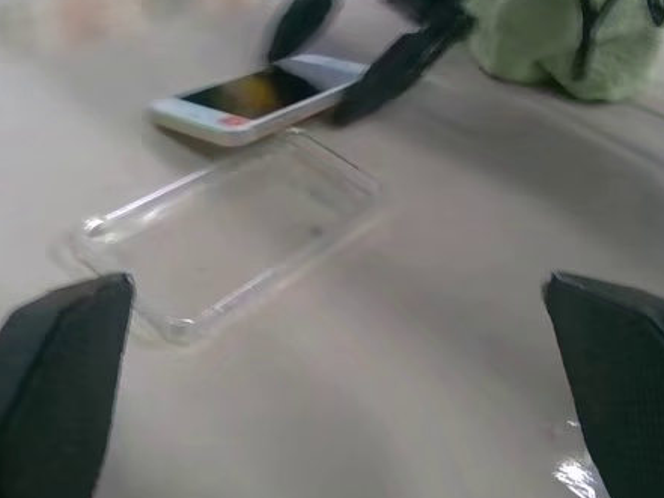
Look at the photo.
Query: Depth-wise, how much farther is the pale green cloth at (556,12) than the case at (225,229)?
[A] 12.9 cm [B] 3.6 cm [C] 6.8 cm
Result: A
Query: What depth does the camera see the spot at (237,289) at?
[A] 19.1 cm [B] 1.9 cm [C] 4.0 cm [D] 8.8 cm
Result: A
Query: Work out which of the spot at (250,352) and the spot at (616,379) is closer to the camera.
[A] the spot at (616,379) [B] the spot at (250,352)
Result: A
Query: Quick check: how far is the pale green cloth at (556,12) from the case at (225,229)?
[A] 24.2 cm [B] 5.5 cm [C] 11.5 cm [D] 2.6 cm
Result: A
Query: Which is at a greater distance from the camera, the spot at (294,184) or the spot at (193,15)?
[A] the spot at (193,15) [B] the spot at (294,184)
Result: A
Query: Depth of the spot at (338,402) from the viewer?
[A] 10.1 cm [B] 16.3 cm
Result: B
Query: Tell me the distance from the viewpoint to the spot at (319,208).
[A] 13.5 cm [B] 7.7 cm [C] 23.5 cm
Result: C
